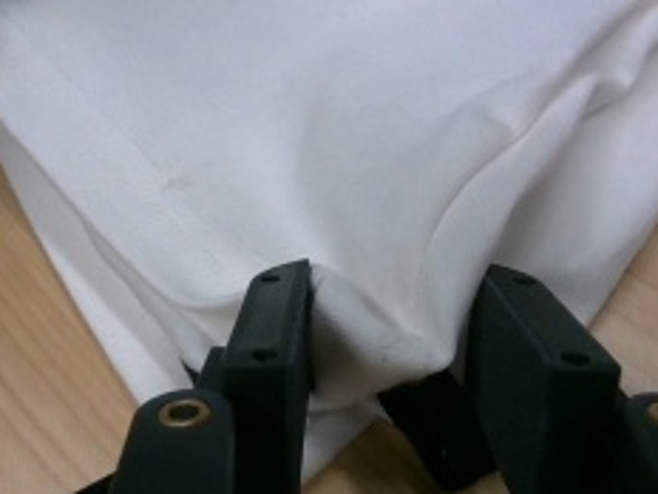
direct distance the surface at [126, 89]–the cloth at [372, 103]: 0.070 m.
farther from camera (the surface at [443, 330] vs the surface at [126, 89]): The surface at [126, 89].
farther from viewpoint the surface at [63, 83] vs the surface at [123, 254]: The surface at [63, 83].
the cloth at [372, 103] depth (from camera): 0.134 m.
the surface at [191, 441] z distance from camera: 0.064 m.
